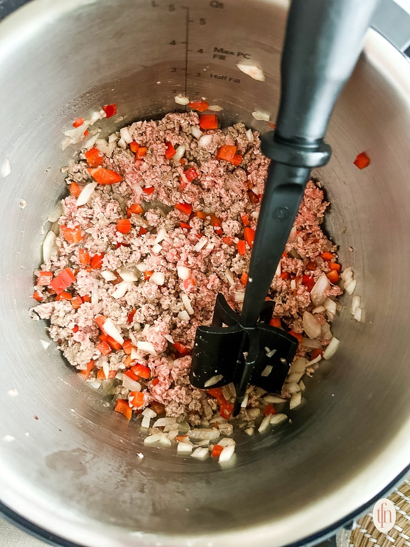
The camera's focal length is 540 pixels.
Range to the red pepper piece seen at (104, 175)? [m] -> 0.33 m.
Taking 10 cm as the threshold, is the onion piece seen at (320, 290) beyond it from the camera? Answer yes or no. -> Yes.
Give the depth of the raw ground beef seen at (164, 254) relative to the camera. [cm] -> 33 cm.
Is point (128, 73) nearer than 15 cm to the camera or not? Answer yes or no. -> No.
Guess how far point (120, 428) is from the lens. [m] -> 0.31 m.
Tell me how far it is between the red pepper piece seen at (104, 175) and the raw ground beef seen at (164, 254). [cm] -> 6 cm.
